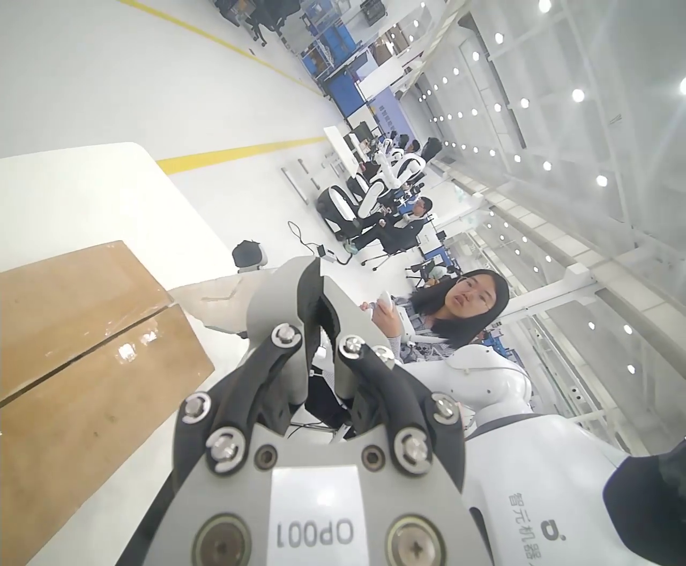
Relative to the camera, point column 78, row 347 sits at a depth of 0.26 m.
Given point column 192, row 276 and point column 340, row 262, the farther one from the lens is point column 340, row 262.
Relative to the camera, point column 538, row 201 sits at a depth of 5.96 m.
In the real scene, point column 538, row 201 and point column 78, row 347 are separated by 8.10 m, point to point.
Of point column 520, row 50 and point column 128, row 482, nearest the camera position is point column 128, row 482.
